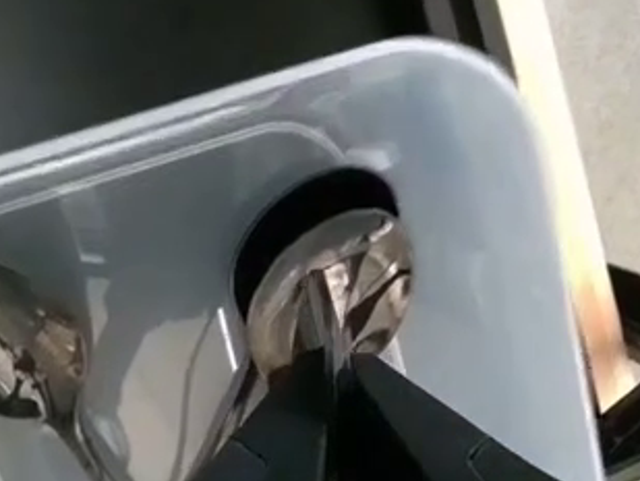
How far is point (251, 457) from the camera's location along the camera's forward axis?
0.227ft

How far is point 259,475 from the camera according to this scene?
65 millimetres

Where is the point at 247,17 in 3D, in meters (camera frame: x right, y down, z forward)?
(-0.020, -0.060, 0.186)

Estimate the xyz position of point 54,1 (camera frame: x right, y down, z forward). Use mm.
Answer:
(-69, -62, 174)

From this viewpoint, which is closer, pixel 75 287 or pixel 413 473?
pixel 413 473

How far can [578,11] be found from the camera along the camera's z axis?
1083mm

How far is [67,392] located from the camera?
0.17 metres

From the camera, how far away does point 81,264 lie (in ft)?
0.59

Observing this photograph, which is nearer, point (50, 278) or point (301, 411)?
point (301, 411)

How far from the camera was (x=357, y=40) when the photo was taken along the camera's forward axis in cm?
19.4

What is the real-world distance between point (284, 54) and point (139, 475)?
5.03 inches

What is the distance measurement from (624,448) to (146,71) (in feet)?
0.57

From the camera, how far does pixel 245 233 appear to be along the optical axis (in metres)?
0.19

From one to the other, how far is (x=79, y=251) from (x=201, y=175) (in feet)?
0.13

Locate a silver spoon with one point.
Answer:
[332,278]

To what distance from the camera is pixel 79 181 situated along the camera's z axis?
0.582 feet

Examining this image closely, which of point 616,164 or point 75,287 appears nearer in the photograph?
point 75,287

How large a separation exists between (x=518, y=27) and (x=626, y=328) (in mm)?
105
